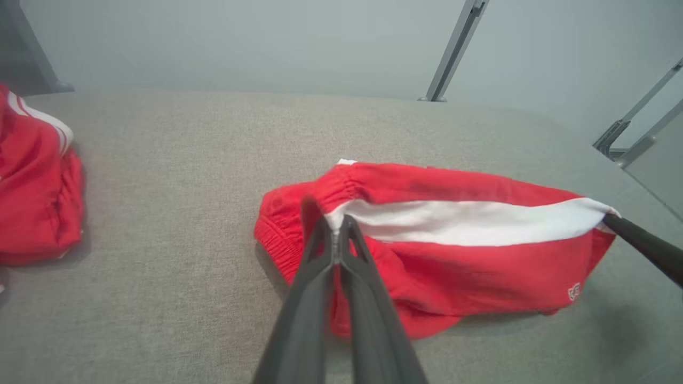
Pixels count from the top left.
please estimate depth for the spot at (175,112)
Measure in centimeters. Number only.

32.8

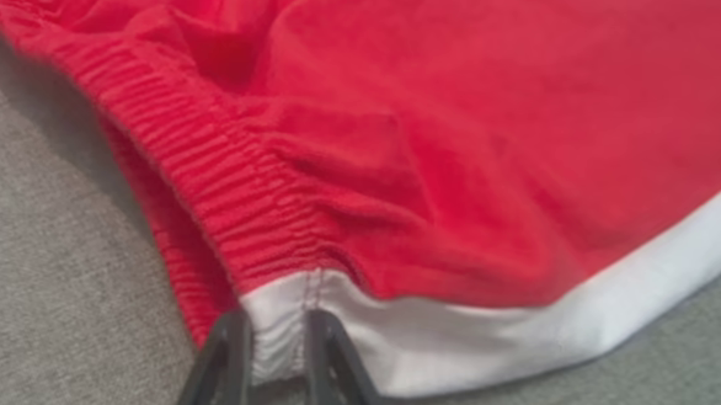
please estimate depth for the garment at (485,62)
Measure in centimeters. Number only.

17.9

